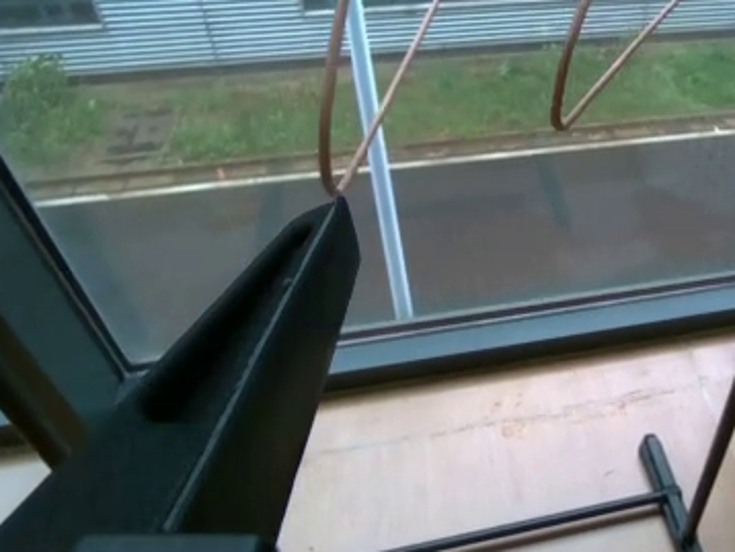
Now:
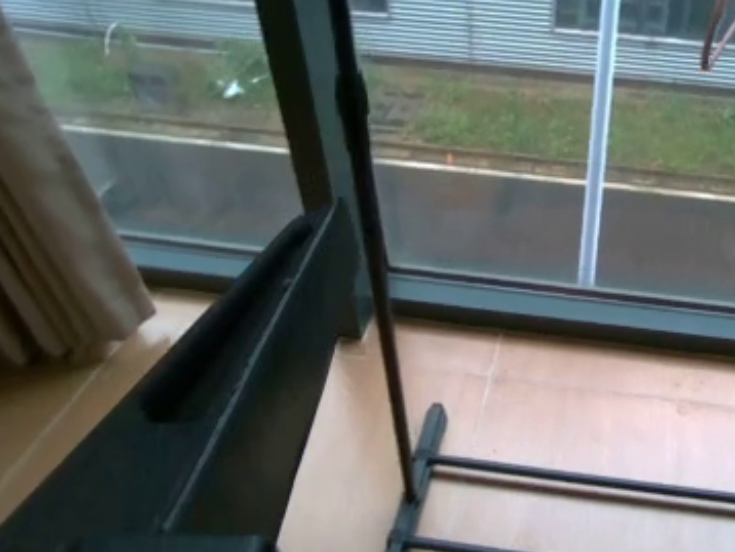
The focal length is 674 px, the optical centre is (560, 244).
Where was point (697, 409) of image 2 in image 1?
[523, 424]
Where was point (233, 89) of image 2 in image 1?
out of view
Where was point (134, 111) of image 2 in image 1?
out of view
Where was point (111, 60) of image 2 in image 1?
out of view
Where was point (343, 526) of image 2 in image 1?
out of view
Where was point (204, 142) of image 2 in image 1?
out of view
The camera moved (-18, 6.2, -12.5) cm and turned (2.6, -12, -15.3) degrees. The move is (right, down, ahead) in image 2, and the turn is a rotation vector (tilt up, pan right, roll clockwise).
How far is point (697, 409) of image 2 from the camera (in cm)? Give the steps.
Same point in image 1: (523, 424)
Lens distortion: small
With the camera's turn undone = (523, 424) rotated by (-2.6, 12, 15.3) degrees = (612, 460)
Parallax in x = 612 - 697 = -85 px
Pixels from centre = 612 - 560 = 52 px
Depth = (focal length * move right - pixels from centre * move ahead) / parallax = (674 * (-18) - 52 * (-12.5)) / (-85) = (-12132 - (-650)) / (-85) = -11482 / (-85) = 135.1 cm
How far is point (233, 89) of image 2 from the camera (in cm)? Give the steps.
Same point in image 1: out of view, so can't triangulate
Estimated depth ~ 130.6 cm
